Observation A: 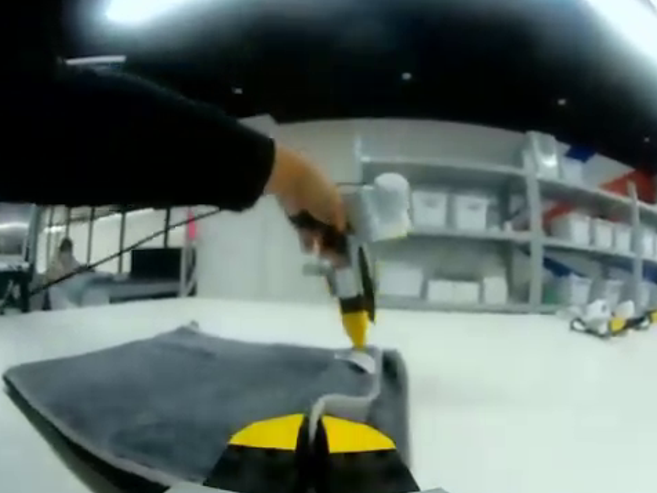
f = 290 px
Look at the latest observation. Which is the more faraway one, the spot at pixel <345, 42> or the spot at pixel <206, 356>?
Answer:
The spot at pixel <345, 42>
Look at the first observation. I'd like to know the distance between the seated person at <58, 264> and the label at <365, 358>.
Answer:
Approximately 3.546 m
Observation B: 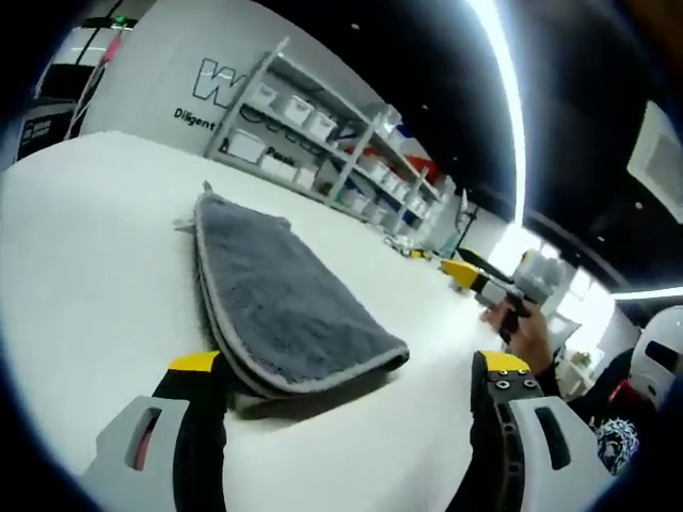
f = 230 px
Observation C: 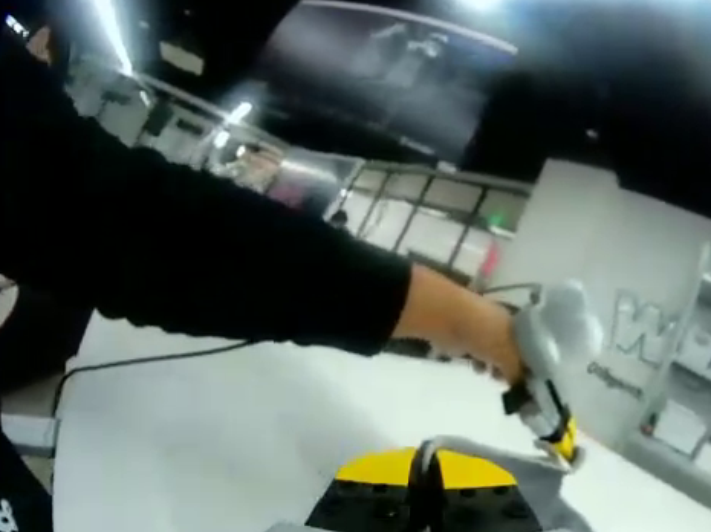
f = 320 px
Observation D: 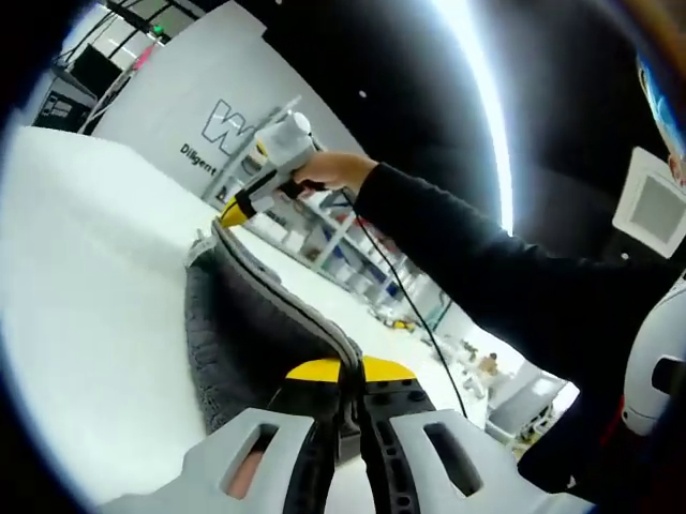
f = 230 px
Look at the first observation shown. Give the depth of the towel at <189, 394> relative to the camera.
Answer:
Approximately 0.213 m
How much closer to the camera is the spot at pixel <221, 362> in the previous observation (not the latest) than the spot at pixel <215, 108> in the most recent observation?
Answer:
1.383 m
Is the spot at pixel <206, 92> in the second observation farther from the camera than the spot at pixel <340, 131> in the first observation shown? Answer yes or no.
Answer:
No
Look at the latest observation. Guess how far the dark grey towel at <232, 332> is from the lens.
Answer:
Approximately 0.186 m
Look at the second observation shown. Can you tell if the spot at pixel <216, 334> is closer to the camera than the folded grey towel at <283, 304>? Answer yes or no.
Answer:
Yes
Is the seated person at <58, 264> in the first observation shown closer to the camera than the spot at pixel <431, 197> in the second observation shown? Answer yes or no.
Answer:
Yes
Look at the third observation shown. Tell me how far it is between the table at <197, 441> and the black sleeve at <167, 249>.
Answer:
Approximately 0.188 m
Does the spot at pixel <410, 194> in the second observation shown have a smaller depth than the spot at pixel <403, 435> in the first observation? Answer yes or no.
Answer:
No
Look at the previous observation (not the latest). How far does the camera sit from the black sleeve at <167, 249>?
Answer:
Approximately 0.189 m
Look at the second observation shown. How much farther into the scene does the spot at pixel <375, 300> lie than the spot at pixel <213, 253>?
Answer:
Approximately 0.191 m
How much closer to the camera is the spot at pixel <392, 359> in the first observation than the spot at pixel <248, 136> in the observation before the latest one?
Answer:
4.267 m
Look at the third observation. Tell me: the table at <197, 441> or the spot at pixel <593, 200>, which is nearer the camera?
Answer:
The table at <197, 441>
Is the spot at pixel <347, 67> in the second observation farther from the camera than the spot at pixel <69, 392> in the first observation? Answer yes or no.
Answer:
Yes
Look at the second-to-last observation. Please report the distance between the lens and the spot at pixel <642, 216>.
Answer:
Approximately 1.946 m
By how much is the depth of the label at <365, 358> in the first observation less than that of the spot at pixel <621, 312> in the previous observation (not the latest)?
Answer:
1.597 m
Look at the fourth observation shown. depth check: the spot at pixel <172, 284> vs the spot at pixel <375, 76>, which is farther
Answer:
The spot at pixel <375, 76>
